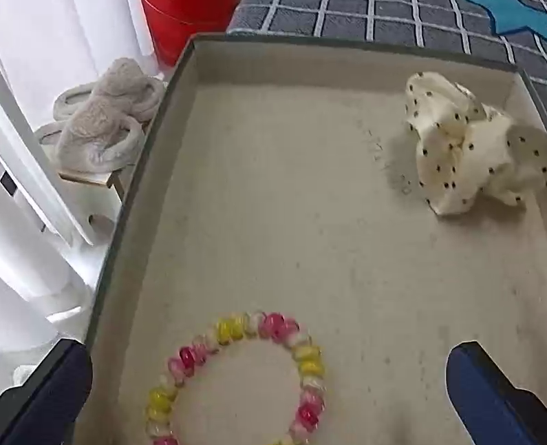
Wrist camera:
distance from camera to the shallow beige tray at column 158, row 138: 19.7 centimeters
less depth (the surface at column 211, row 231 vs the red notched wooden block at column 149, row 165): not in the image
the cream polka-dot scrunchie at column 476, row 153 camera distance: 16.7 centimeters
